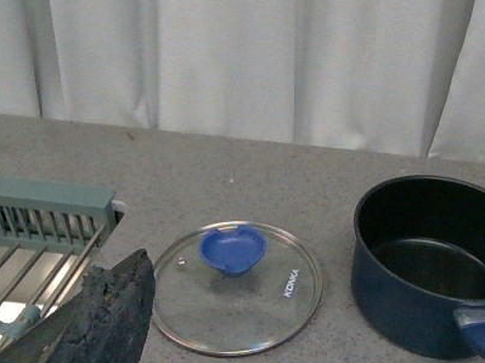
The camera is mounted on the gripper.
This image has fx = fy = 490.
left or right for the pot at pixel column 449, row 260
right
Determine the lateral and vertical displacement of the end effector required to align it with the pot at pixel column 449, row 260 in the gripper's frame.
right by 0.144 meters and down by 0.269 meters
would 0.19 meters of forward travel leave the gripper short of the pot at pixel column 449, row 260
yes
